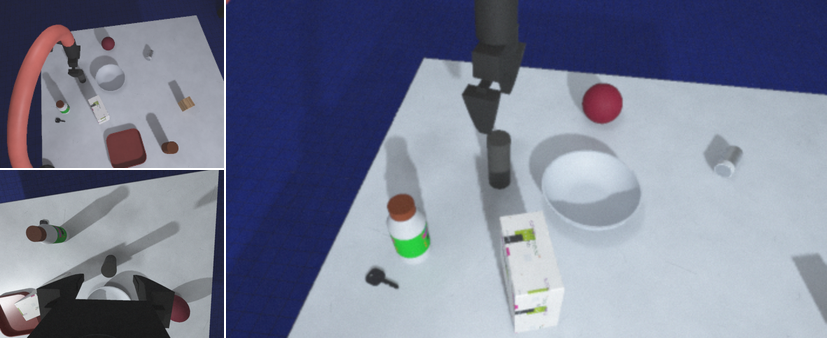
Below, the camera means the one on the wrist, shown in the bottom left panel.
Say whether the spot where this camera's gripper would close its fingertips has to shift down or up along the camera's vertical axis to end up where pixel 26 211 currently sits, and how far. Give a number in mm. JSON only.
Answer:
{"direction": "up", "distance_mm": 155}

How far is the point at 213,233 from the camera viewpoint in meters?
0.255

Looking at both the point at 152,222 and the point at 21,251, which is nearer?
the point at 152,222

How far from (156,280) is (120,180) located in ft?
3.659

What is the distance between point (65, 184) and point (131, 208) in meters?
1.144

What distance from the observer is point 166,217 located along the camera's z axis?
25.2 cm

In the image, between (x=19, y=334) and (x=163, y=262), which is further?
(x=19, y=334)

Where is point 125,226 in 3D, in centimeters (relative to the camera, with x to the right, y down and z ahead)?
(3.8, -7.6, 25.9)

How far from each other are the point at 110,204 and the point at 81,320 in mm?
259

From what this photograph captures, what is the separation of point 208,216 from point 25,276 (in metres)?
0.552

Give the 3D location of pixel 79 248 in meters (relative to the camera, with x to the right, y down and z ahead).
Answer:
(-0.094, -0.015, 0.275)

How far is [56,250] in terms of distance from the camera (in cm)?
27.8

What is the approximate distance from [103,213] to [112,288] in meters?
0.213

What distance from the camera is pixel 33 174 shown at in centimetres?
101.8

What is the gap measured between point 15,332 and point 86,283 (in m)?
0.321

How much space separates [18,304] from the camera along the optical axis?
20.9 cm

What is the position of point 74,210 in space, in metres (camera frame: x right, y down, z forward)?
(-0.101, -0.118, 0.257)

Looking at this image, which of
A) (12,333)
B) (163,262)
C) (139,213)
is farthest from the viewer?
(12,333)

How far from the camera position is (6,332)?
1.068 ft

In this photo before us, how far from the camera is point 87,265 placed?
0.283 metres

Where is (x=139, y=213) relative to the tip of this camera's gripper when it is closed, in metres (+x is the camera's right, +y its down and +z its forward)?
(0.078, -0.145, 0.102)

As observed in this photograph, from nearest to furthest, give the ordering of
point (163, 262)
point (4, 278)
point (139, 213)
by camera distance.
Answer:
point (139, 213), point (163, 262), point (4, 278)

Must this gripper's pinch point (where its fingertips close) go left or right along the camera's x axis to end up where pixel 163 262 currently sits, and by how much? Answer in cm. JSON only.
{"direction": "right", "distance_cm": 15.3}

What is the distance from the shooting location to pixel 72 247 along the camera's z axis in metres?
0.275

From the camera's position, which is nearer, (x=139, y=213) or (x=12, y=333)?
(x=139, y=213)

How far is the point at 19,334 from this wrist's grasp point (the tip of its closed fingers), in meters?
0.421

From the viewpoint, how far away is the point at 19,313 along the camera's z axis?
0.318 metres
